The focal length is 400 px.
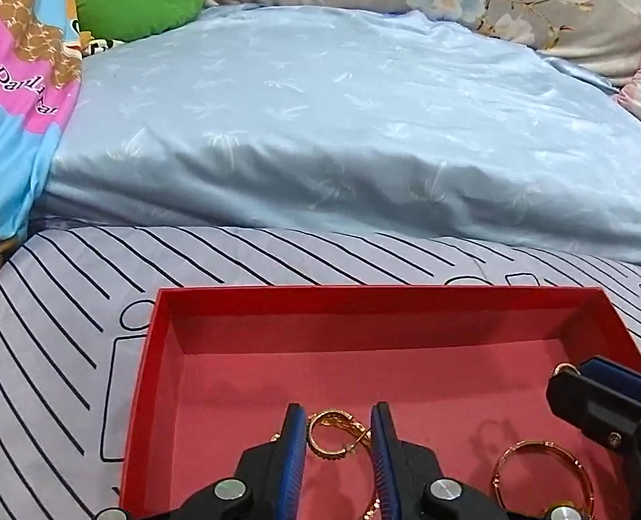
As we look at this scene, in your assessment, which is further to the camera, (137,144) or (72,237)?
(137,144)

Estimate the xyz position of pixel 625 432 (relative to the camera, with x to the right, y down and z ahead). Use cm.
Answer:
(9.3, 4.9, 8.5)

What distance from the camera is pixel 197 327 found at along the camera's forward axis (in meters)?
0.18

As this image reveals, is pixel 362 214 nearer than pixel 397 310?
No

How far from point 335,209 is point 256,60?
0.31 metres

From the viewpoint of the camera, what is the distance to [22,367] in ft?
0.59

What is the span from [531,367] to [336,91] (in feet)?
1.14

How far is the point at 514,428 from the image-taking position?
173 millimetres

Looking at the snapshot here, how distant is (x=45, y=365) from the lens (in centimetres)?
18.4

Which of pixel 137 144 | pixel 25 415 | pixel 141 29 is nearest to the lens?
pixel 25 415

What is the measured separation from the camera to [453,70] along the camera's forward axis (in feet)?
1.91

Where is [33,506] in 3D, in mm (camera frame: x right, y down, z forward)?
(-140, 110, 124)

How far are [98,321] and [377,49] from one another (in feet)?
2.03

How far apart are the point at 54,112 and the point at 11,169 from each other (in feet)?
0.36

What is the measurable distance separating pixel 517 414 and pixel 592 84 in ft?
3.54

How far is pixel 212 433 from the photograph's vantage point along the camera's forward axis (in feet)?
0.54

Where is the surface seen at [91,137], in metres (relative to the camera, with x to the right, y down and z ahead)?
(-0.213, -0.121, 0.317)

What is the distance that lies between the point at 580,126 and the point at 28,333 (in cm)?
69.3

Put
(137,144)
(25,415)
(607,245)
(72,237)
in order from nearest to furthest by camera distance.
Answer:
1. (25,415)
2. (72,237)
3. (137,144)
4. (607,245)

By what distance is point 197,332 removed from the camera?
18.5cm

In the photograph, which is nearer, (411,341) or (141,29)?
(411,341)

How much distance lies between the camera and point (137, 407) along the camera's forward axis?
4.95 inches

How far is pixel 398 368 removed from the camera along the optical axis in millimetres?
197
